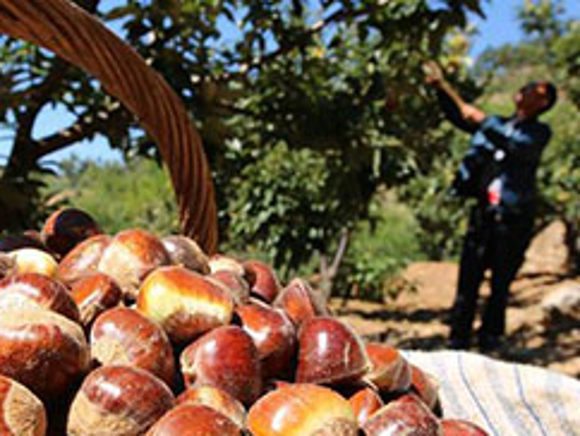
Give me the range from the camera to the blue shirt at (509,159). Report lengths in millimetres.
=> 4712 millimetres
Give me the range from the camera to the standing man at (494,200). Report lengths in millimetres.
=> 4737 millimetres
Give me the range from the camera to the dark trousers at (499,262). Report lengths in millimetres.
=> 4882 millimetres
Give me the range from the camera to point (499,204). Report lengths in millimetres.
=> 4718 millimetres
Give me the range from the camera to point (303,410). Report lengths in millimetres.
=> 1534 millimetres
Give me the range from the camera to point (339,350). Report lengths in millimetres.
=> 1682 millimetres
